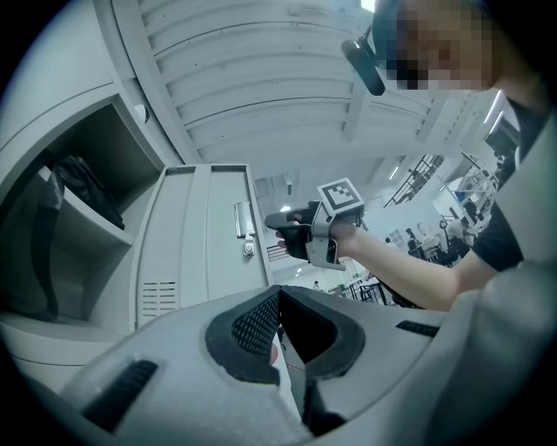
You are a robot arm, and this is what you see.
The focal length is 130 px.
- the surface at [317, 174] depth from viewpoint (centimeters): 440
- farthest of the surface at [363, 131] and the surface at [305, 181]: surface at [305, 181]
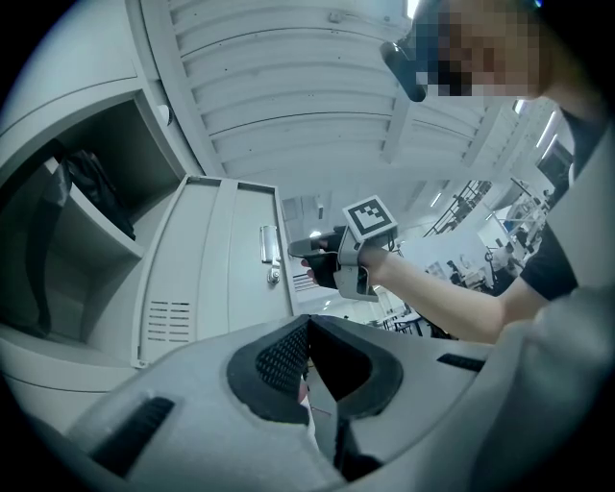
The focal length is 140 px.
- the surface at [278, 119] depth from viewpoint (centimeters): 101
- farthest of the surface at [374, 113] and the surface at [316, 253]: surface at [374, 113]
